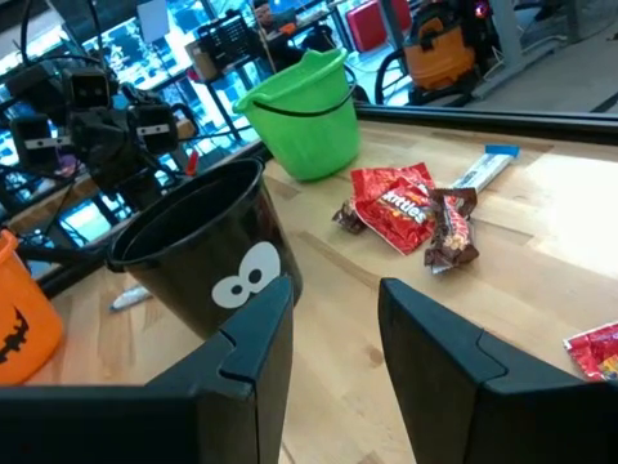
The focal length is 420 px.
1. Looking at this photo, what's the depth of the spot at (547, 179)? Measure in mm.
345 millimeters.
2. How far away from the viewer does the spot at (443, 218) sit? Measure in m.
0.339 meters.
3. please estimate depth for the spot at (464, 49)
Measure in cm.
314.2 centimeters.
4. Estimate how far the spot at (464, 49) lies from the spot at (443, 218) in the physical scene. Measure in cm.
329.4 centimeters.
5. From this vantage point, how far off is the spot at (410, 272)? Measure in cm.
32.5 centimeters.
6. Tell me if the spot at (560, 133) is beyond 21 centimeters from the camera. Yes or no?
Yes.
